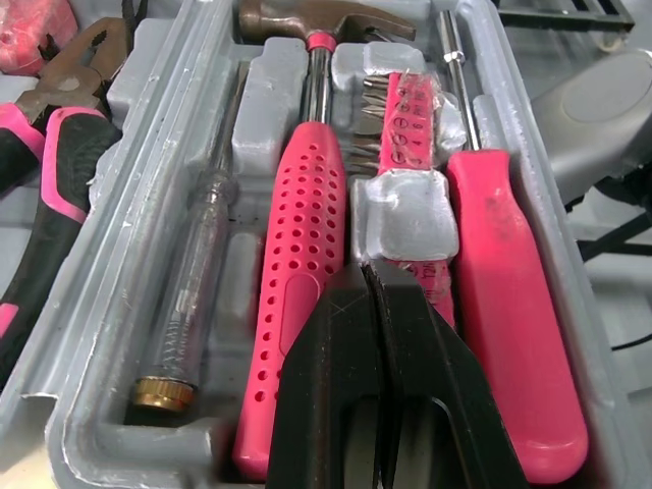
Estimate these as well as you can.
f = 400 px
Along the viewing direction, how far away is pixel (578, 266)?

10.7 centimetres

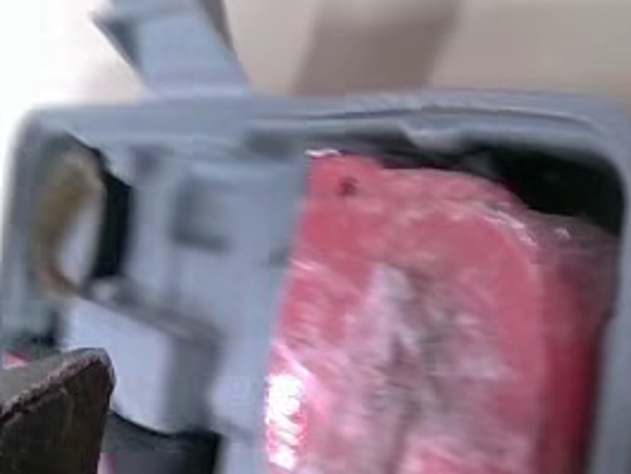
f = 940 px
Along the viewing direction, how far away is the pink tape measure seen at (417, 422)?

11.0 centimetres

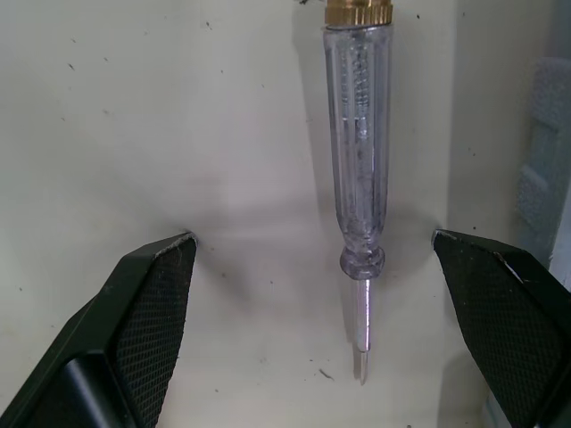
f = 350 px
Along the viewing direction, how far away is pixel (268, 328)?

11.8 centimetres

